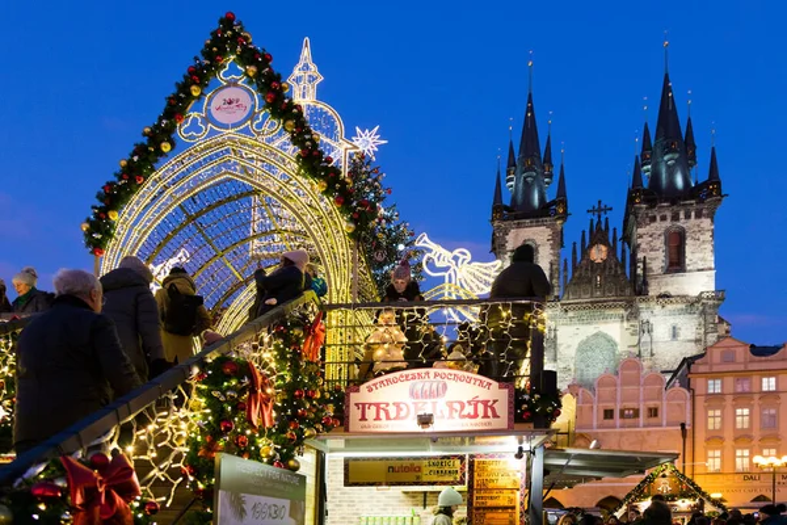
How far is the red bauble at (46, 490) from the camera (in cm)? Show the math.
Edges: (30, 491), (61, 489)
Real span ≈ 12.5 cm
Span in the image = sqrt((61 - 30)^2 + (491 - 489)^2) = 31 px
Focal length ≈ 1050 px
Depth = focal length * real span / span in the image = 1050 * 12.5 / 31 = 423.4 cm
